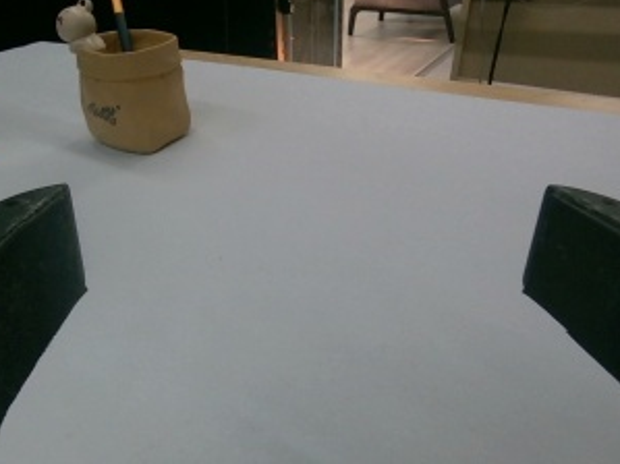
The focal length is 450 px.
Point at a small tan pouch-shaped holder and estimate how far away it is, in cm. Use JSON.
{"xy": [131, 83], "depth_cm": 31.4}
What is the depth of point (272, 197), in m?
0.284
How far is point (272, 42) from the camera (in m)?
1.681
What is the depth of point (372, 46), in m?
3.241
